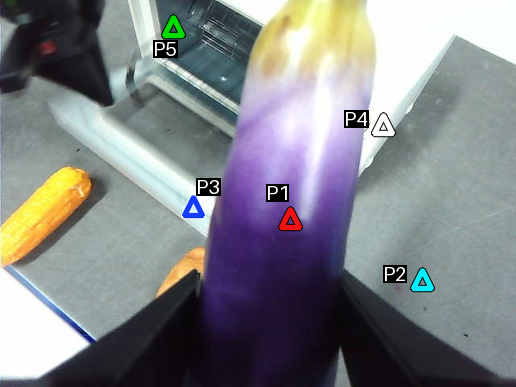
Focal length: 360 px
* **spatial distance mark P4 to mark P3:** 25.4 centimetres
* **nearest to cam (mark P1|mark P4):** Mark P1
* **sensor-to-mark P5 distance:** 52.3 centimetres
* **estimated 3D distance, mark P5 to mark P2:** 48.1 centimetres
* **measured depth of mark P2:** 45.5 centimetres
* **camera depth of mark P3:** 47.2 centimetres
